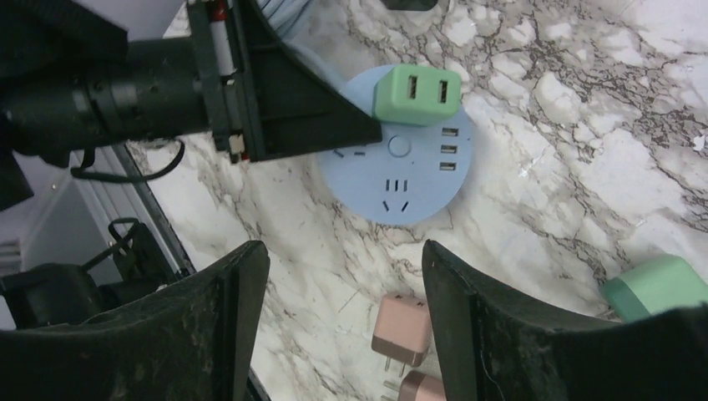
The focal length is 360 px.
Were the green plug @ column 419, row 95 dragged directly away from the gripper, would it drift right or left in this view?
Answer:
Right
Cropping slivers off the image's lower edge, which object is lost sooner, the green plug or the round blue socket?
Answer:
The round blue socket
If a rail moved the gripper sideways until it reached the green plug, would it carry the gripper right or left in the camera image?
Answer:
Right
